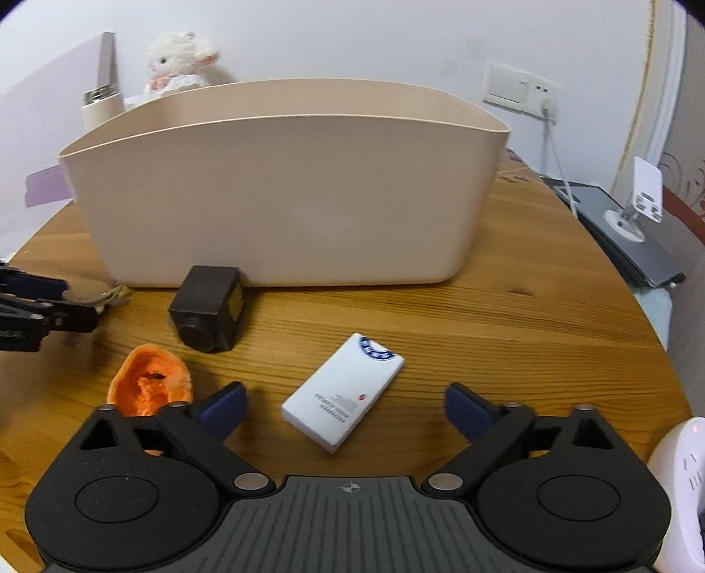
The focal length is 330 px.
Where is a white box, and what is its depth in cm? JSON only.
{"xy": [329, 404], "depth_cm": 14.9}
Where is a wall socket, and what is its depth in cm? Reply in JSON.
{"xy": [510, 88], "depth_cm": 48.0}
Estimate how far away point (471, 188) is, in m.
0.166
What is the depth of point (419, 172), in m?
0.155
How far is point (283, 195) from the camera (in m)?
0.159
